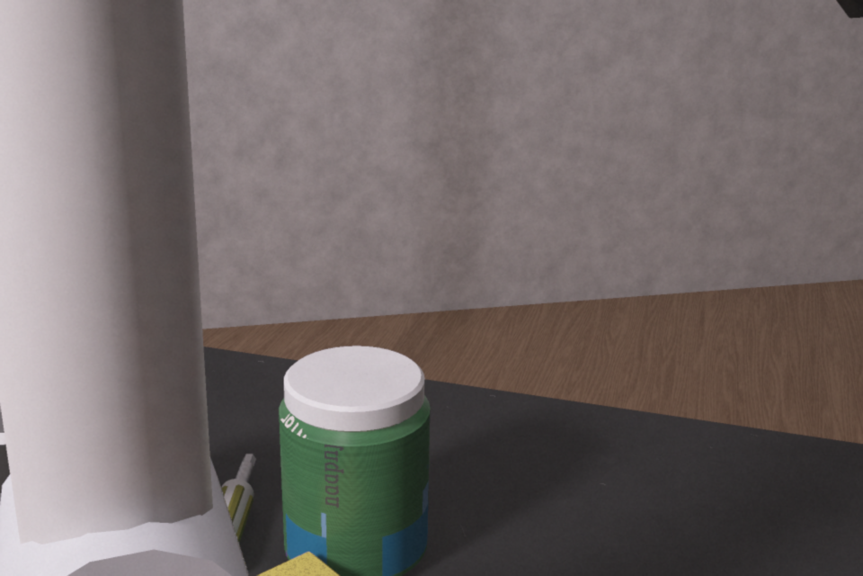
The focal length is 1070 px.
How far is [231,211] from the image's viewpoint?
9.729ft

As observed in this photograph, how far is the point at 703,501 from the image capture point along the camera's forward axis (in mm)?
667

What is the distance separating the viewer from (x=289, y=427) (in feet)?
1.83

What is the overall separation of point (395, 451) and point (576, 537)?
14.5 centimetres

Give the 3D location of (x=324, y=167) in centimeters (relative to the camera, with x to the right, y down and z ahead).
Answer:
(-30.0, -33.5, 297.9)

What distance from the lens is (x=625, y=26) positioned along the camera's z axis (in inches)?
119.06

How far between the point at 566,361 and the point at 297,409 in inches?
95.16

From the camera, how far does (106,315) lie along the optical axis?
0.914 feet

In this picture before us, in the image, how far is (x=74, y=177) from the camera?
0.865ft

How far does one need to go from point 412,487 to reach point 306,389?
7.8 centimetres

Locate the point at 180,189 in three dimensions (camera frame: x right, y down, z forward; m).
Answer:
(-0.067, -0.026, 0.286)

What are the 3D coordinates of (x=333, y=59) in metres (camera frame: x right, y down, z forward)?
(-0.263, -0.614, 2.873)

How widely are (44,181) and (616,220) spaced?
306.3 cm

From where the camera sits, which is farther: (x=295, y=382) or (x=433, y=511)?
(x=433, y=511)

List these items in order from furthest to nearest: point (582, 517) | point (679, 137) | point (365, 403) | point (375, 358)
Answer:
point (679, 137), point (582, 517), point (375, 358), point (365, 403)

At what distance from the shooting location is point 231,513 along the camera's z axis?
2.000ft

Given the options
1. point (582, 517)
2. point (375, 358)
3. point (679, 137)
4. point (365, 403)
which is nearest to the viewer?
point (365, 403)

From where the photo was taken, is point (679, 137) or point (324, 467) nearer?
point (324, 467)

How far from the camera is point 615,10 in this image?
9.842 ft

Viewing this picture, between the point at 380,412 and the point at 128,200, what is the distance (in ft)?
0.94

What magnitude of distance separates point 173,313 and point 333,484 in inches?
10.85

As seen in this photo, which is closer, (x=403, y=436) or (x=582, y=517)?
(x=403, y=436)

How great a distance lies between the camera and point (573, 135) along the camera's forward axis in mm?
3113
